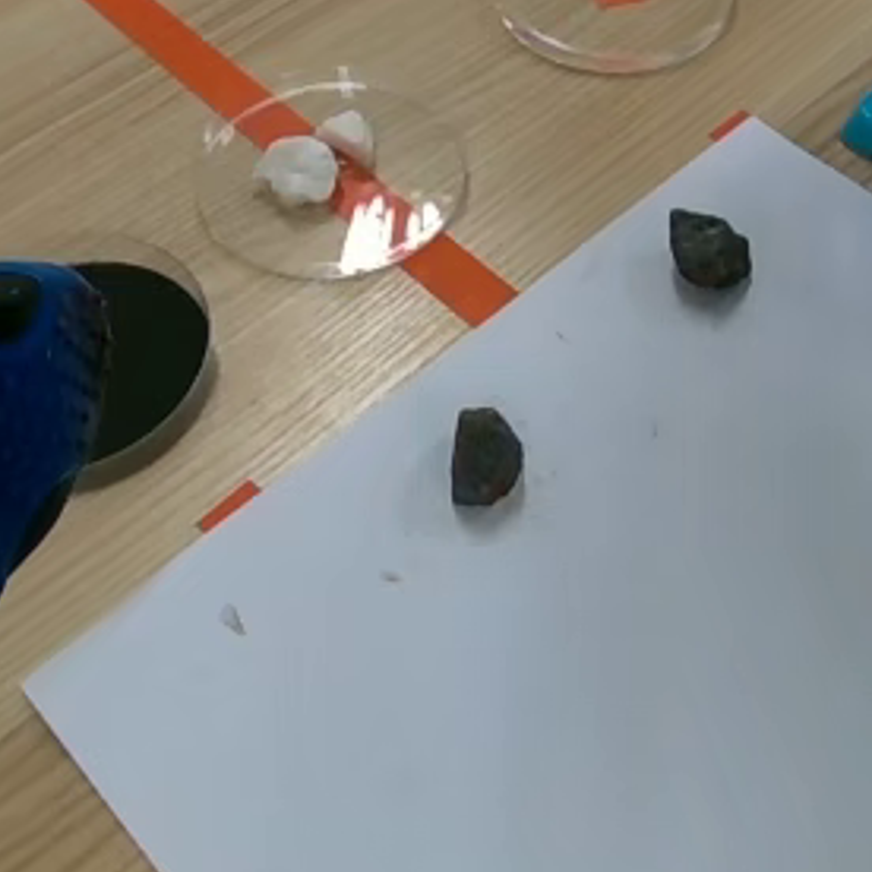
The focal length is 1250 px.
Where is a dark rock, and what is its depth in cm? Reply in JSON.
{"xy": [488, 466], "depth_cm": 33.9}
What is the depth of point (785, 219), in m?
0.406
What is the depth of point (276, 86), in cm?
44.5
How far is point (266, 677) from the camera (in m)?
0.316
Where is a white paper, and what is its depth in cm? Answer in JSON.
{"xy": [725, 744], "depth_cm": 30.5}
